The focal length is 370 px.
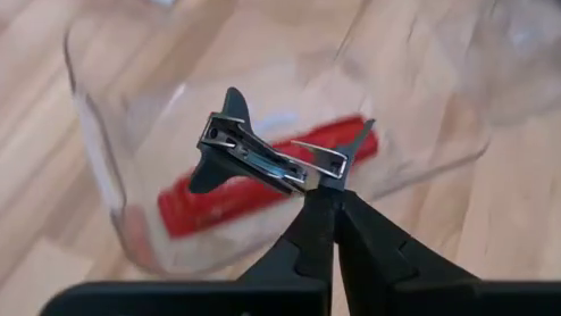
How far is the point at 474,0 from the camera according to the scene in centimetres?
44.3

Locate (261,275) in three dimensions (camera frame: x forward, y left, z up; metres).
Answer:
(0.061, 0.003, -0.019)

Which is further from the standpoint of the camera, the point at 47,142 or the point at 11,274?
the point at 47,142

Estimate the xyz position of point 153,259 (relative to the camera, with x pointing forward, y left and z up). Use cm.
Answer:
(28.5, 9.5, -7.7)

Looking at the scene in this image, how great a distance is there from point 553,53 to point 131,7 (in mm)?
502

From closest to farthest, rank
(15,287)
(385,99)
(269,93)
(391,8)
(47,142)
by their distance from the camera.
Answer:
(15,287) < (47,142) < (269,93) < (385,99) < (391,8)

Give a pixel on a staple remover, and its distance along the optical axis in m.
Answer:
(266, 155), 0.132 m

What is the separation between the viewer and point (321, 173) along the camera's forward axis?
0.396 ft

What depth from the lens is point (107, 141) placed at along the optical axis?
303 millimetres

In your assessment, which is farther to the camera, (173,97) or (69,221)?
(173,97)

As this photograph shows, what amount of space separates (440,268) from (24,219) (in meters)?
0.301

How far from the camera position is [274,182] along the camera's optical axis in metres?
0.132

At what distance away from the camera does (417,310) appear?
50 millimetres

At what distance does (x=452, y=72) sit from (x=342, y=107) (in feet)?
0.488

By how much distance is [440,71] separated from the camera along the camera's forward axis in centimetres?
39.8

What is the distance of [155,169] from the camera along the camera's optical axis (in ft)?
0.997

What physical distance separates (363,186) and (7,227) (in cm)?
28.0

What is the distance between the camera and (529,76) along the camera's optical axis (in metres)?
0.427
